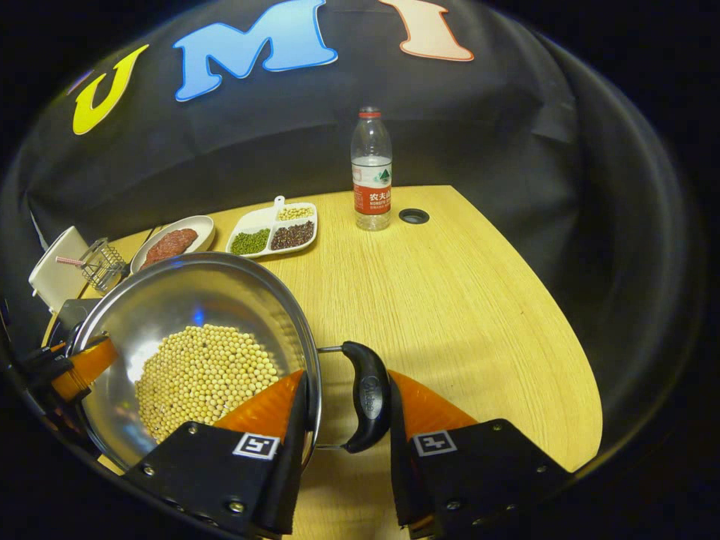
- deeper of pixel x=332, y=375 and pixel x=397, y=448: pixel x=332, y=375
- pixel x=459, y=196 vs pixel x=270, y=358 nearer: pixel x=270, y=358
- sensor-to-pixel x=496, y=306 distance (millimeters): 261
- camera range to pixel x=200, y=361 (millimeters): 178
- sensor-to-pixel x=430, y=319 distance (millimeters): 257
